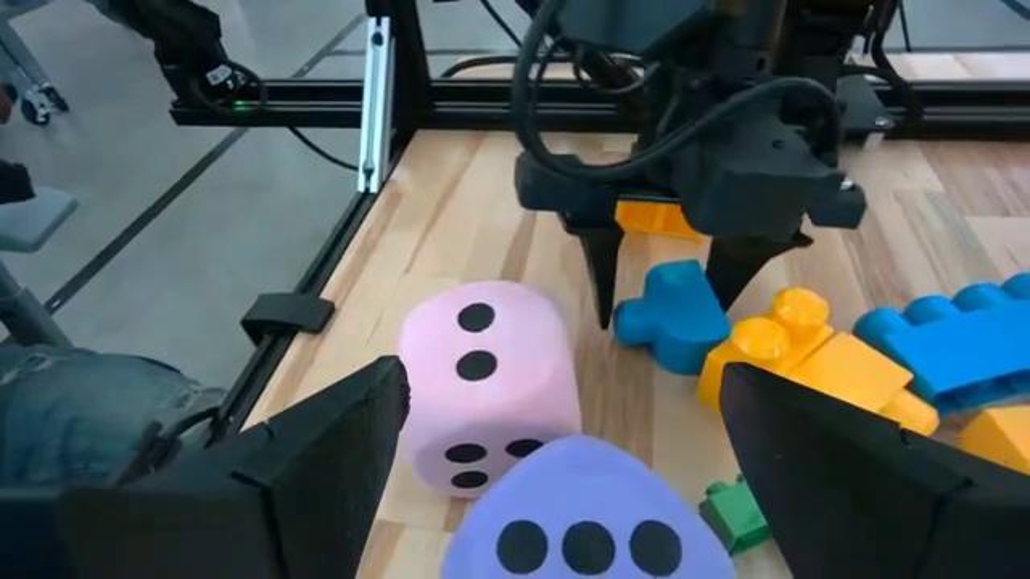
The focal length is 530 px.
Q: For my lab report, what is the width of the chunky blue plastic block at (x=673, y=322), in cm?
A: 5
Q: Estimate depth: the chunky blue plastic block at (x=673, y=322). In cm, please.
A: 29
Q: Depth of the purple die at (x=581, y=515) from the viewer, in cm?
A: 18
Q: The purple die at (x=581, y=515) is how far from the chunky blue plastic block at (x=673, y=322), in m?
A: 0.14
